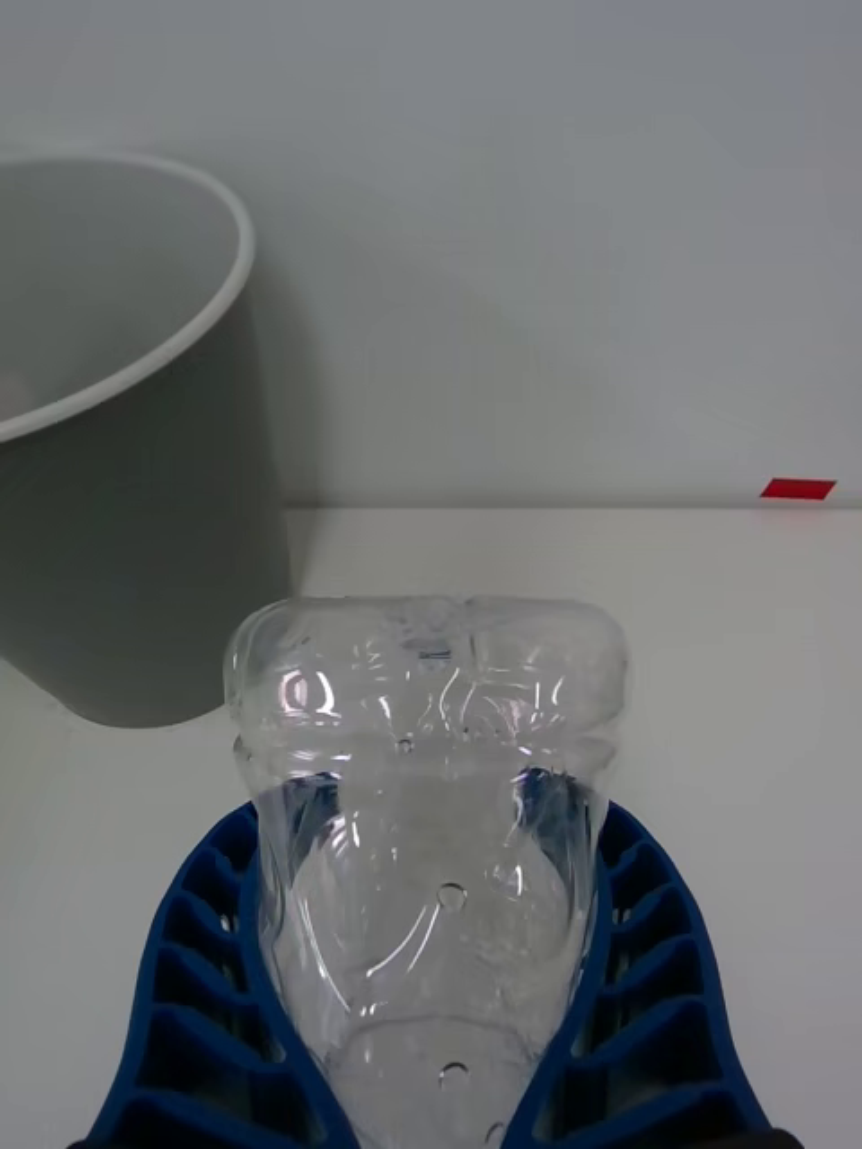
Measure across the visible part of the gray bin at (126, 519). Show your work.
Actual size ≈ 28.3 cm
Opposite edges: (145, 158), (145, 727)
Size in the image = 727 - 158 = 569 px
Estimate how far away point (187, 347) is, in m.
0.232
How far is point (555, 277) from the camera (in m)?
0.362
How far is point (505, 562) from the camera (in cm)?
46.2
